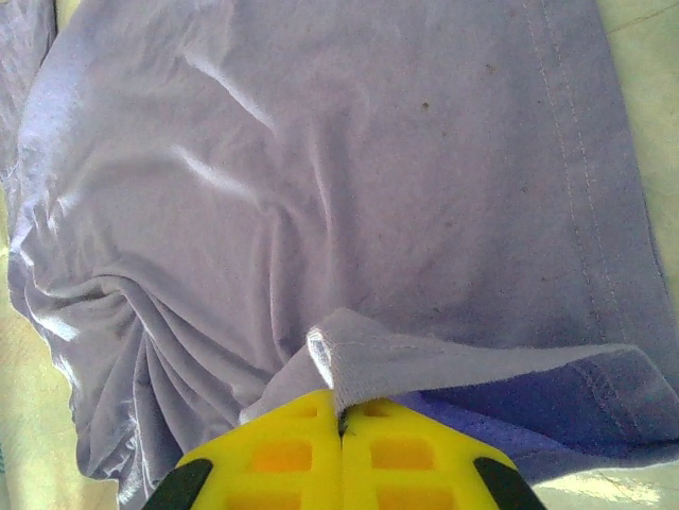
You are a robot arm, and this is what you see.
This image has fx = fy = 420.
Report the depth value at the spot at (85, 354). Report lengths in millimeters.

426

Distance of the spot at (115, 285) from camera < 600 millimeters?

Yes.

How far into the scene is the spot at (295, 125), counting from the camera in millimeters?

229

